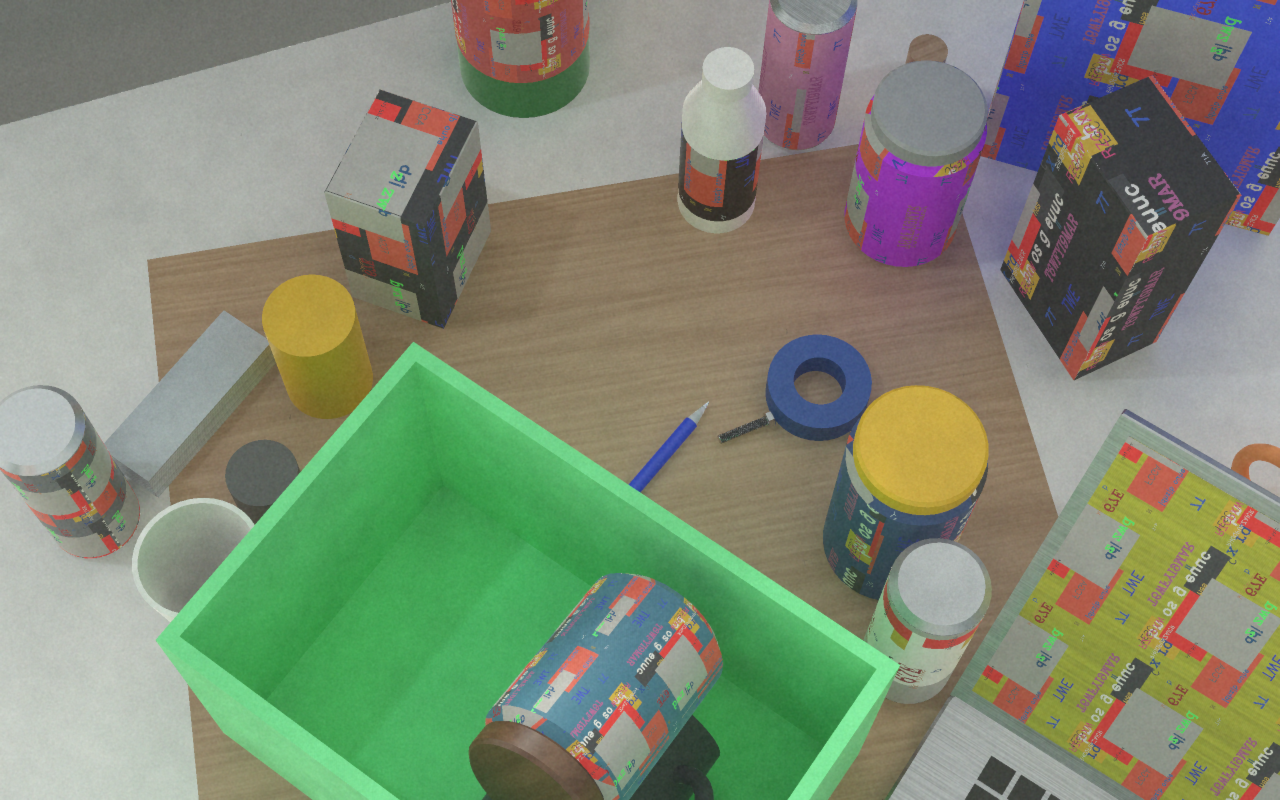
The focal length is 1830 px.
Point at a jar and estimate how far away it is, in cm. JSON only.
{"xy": [915, 162], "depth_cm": 106.7}
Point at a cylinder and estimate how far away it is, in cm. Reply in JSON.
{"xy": [318, 345], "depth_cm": 105.2}
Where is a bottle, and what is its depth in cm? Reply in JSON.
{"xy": [721, 144], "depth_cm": 109.3}
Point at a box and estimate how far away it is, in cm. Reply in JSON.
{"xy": [410, 207], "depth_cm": 104.4}
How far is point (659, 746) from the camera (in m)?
0.885
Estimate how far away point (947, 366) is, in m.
1.146
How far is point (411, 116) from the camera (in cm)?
107.0
